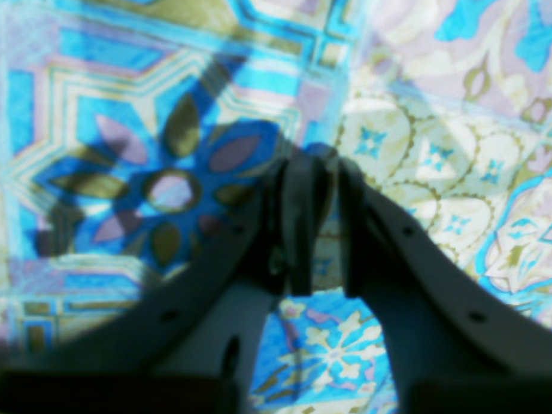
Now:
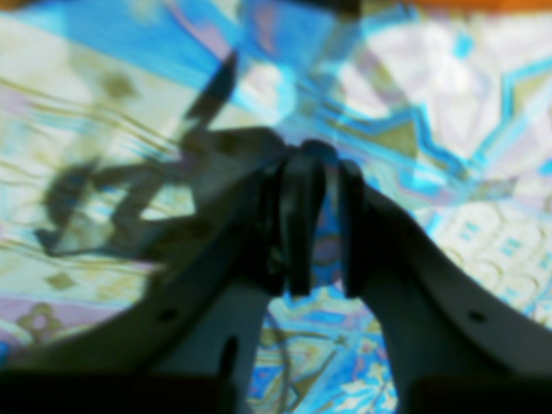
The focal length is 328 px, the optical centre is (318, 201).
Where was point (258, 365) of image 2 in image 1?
hidden
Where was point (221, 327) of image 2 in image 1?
on the gripper
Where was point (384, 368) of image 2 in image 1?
[320, 331]
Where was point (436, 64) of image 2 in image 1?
out of view
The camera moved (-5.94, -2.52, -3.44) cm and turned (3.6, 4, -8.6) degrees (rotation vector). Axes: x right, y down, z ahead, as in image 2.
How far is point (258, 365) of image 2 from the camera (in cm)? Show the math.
In image 1: hidden, so can't triangulate
Depth ≈ 16.3 cm
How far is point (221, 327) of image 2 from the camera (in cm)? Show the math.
In image 1: it moves with the camera, so can't triangulate
Depth ≈ 6.7 cm
